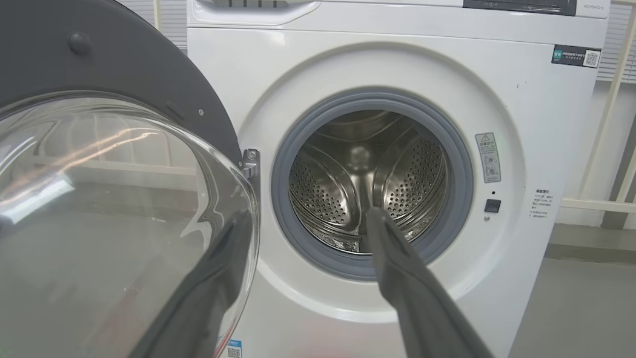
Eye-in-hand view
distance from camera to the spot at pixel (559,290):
1.08 m
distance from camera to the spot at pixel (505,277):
0.47 m
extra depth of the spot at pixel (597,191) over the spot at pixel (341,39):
0.83 m
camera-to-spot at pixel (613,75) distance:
1.07 m
